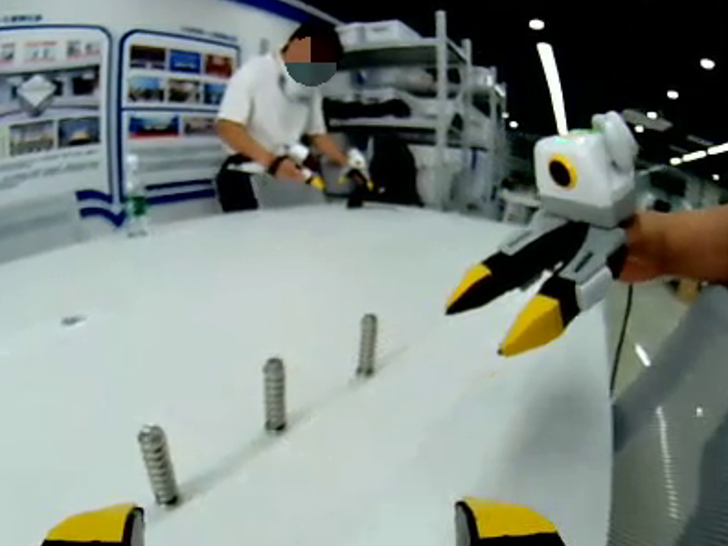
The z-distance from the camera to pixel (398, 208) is 178.5 cm.
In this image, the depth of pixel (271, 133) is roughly 149.4 cm.
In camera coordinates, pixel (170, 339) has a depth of 38.7 cm.
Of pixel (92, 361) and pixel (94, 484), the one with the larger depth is pixel (92, 361).
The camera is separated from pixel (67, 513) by 14.8 cm.
